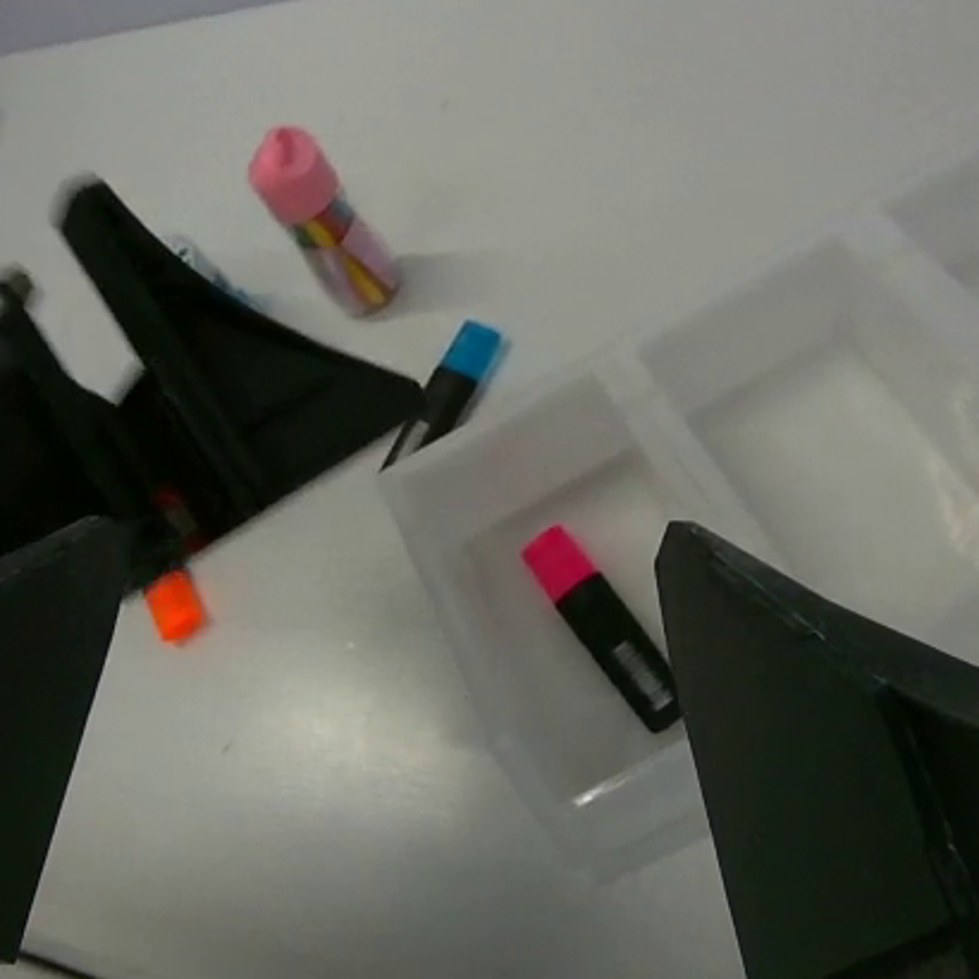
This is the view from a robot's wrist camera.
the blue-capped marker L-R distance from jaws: 2.9 centimetres right
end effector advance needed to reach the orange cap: 17.7 centimetres
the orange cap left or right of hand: Left
